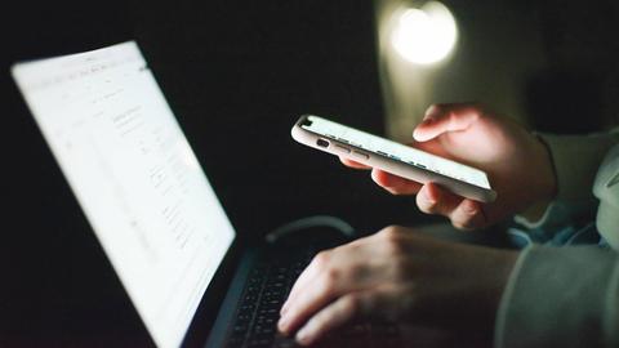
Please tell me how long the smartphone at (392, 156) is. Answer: The estimate for the length of the smartphone at (392, 156) is 13.6cm.
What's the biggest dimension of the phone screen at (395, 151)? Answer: From one end to the other, the phone screen at (395, 151) is roughly 13.2cm.
